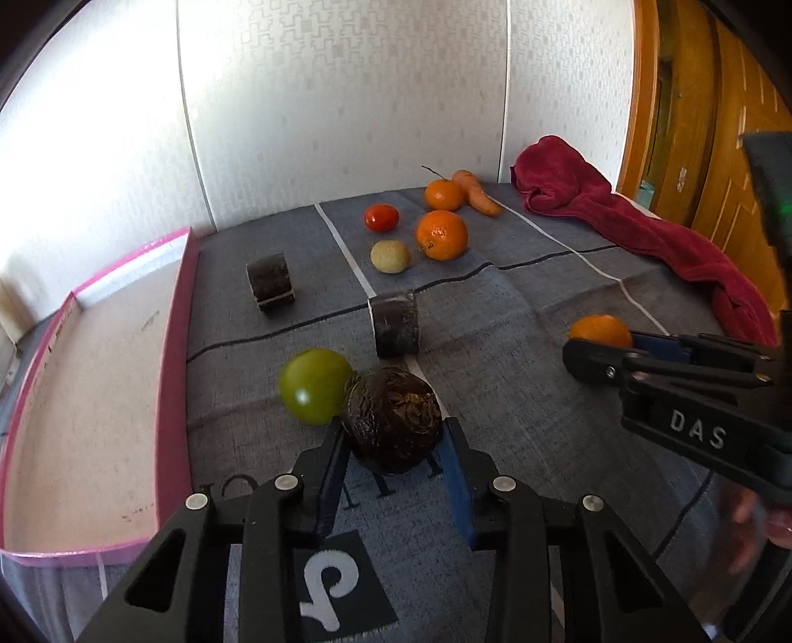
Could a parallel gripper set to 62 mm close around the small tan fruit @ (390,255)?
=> Yes.
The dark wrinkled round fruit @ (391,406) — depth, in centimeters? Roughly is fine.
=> The camera is 10 cm from the dark wrinkled round fruit @ (391,406).
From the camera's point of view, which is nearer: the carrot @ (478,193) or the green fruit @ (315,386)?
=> The closer one is the green fruit.
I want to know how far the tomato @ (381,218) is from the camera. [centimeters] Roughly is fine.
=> That's 25 cm.
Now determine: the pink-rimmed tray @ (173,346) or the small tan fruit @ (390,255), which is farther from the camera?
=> The small tan fruit.
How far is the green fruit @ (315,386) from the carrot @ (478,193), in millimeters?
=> 284 mm
